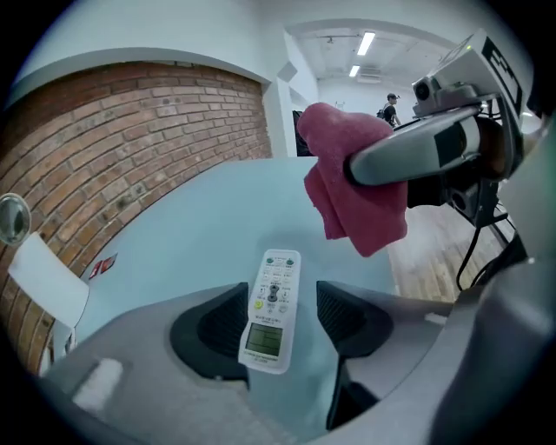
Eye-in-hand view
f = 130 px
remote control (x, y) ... <271, 308>
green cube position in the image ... not in frame
